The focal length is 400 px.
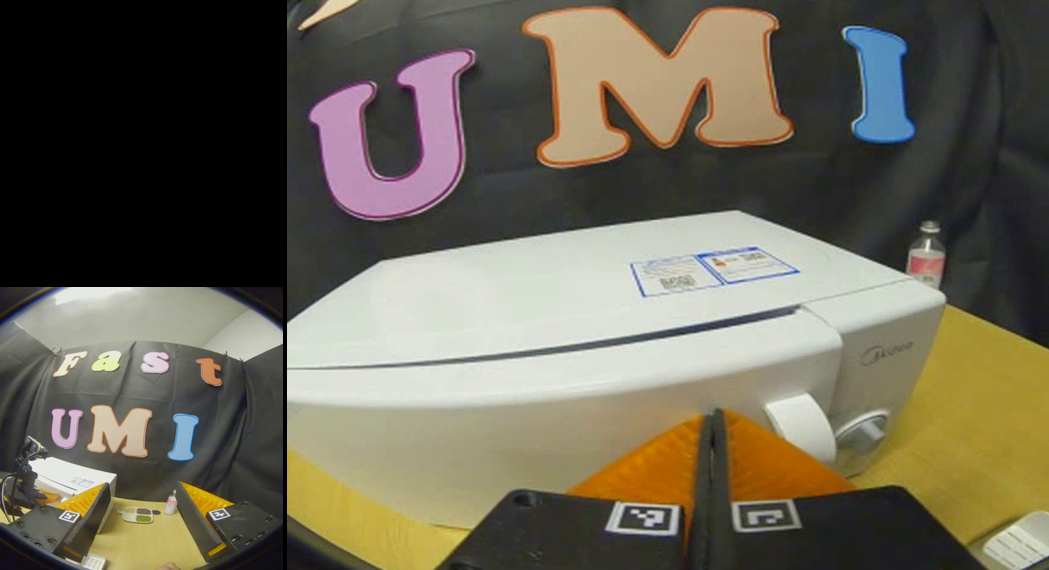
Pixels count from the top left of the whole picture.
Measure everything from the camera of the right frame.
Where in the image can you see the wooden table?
[1016, 412]

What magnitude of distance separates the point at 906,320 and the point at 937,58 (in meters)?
0.710

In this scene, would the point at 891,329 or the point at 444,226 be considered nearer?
the point at 891,329

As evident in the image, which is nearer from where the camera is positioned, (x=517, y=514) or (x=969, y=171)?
(x=517, y=514)

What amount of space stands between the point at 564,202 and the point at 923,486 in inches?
21.38

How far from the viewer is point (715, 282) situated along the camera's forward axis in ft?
0.642

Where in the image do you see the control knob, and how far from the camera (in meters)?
(865,432), 0.179 meters

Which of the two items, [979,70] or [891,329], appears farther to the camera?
[979,70]

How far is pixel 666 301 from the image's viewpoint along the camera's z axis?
179 mm

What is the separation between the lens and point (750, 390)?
5.44 inches

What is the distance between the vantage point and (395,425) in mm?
120

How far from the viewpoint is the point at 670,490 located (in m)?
0.091

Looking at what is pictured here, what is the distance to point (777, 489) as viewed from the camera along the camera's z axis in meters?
0.089

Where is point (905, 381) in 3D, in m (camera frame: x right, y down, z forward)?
(0.130, 0.063, 0.181)

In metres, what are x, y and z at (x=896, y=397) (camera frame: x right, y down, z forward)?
(0.129, 0.075, 0.187)

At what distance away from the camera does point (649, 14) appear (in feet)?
1.307

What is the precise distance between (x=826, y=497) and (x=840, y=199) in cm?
59.8

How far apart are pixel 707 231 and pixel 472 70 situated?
1.307ft

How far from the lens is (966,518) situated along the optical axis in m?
0.188
